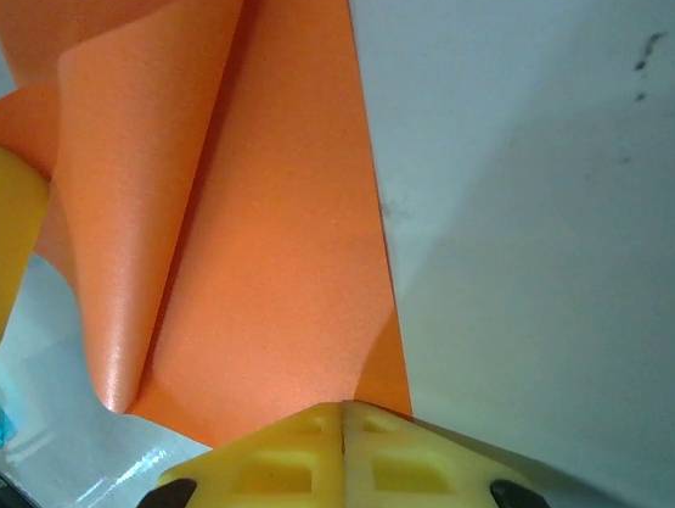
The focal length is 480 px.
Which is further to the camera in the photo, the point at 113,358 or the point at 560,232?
the point at 113,358

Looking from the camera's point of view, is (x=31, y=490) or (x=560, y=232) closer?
(x=560, y=232)

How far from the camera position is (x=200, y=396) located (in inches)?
4.91

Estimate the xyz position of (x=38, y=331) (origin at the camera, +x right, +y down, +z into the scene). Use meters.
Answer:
(-0.123, 0.032, 0.195)

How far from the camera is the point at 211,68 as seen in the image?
73 millimetres

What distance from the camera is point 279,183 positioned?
0.079 meters

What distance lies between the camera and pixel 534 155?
0.182 feet

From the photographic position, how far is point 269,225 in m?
0.085

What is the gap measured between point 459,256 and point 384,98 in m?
0.024

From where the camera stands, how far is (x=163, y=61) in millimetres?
71

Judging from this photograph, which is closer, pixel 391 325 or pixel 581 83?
pixel 581 83

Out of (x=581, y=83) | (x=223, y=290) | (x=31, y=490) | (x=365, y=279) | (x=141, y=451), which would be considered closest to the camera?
(x=581, y=83)

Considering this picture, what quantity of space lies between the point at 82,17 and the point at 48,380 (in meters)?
0.177

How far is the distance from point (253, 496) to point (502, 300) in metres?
0.041

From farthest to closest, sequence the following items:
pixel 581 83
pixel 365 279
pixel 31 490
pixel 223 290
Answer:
pixel 31 490 → pixel 223 290 → pixel 365 279 → pixel 581 83

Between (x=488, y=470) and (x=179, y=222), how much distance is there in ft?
0.230

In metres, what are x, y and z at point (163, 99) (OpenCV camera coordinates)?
(-0.027, -0.024, 0.074)

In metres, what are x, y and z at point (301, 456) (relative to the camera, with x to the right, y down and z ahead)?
(-0.005, 0.030, 0.071)

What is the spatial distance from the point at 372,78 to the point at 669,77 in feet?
0.110

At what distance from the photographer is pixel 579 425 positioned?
6.5cm

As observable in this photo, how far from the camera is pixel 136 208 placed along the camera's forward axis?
88mm

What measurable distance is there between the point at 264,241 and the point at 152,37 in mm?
37

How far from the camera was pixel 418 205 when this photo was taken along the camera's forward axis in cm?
6.7
